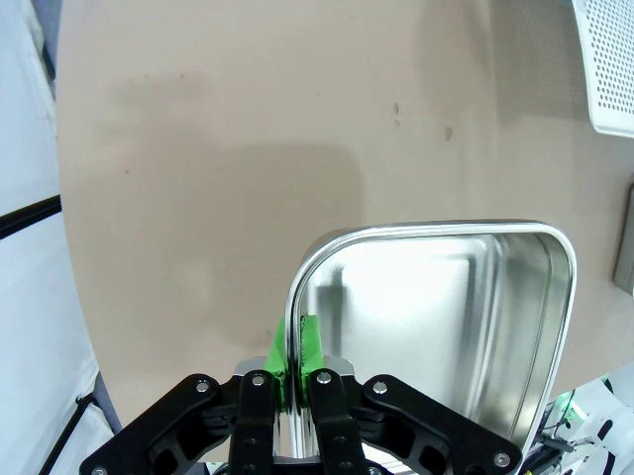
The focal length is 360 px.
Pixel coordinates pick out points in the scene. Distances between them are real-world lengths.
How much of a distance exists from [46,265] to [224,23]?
1.135 meters

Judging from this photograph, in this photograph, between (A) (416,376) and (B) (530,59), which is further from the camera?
(B) (530,59)

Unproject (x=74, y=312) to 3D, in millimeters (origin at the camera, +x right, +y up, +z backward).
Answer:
(-884, -252, -1141)

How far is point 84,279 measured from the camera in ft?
1.029

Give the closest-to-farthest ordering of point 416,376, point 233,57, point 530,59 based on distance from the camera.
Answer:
point 416,376 < point 233,57 < point 530,59

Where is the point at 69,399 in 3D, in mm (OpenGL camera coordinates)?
(-844, -543, -989)

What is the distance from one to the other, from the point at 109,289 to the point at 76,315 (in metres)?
1.090

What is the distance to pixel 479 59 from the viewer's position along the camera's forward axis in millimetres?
307

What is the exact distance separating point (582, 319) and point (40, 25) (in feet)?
6.952

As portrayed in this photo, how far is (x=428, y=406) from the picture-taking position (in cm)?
9.7

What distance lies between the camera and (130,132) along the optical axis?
284mm

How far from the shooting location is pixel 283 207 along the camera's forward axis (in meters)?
0.322

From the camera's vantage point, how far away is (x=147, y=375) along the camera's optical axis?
0.352 meters

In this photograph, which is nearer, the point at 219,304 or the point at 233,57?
the point at 233,57

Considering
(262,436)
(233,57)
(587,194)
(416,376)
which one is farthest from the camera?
(587,194)

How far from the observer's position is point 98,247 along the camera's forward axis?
1.008 ft

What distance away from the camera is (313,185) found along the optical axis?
321mm

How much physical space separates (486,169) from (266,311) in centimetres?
26.9

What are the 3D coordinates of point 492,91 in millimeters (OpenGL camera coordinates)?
(191, 160, -318)

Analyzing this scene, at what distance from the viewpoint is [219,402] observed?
10.3 centimetres

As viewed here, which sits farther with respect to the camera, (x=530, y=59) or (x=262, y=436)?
(x=530, y=59)

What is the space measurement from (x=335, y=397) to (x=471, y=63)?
1.135 feet

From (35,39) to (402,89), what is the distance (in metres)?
1.702
